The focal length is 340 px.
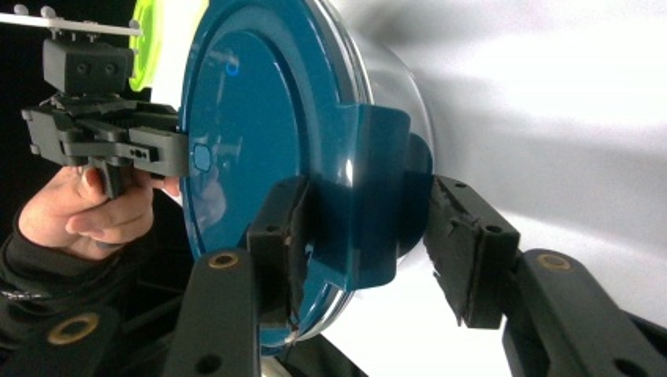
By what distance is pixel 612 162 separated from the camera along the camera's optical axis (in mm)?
106

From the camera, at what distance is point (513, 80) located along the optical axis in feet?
0.422

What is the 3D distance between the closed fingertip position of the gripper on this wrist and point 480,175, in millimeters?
58

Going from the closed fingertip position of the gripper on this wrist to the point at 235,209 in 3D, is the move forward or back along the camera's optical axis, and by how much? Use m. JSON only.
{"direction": "forward", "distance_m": 0.049}

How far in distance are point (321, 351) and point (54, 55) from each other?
0.280 m

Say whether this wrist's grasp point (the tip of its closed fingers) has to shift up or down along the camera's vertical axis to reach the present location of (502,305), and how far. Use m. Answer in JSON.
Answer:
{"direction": "down", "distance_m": 0.019}

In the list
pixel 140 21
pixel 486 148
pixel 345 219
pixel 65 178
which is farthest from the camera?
pixel 140 21

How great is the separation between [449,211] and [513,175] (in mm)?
59

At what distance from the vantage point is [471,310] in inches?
2.96

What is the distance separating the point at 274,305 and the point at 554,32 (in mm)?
129

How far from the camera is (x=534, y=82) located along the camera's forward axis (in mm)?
123

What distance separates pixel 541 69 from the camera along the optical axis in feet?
0.398

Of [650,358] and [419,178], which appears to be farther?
[419,178]

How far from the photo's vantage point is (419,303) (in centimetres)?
15.7

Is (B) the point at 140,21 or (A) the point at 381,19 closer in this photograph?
(A) the point at 381,19

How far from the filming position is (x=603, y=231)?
0.350 feet

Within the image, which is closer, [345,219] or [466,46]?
[345,219]

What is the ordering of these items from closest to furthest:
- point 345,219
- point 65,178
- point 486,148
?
point 345,219, point 486,148, point 65,178

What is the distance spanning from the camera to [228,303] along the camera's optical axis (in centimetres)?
5.5

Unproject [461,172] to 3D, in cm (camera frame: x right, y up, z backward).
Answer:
(5.4, 0.7, -14.3)

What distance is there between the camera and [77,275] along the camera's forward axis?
0.295m

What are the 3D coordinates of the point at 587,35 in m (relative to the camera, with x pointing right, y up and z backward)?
(0.084, 0.050, -0.111)

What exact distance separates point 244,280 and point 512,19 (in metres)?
0.136

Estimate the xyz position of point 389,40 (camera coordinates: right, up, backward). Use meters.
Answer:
(0.029, 0.076, -0.175)

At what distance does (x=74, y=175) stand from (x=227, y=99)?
168mm

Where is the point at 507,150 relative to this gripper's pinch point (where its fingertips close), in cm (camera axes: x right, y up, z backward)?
(5.8, 2.1, -1.7)
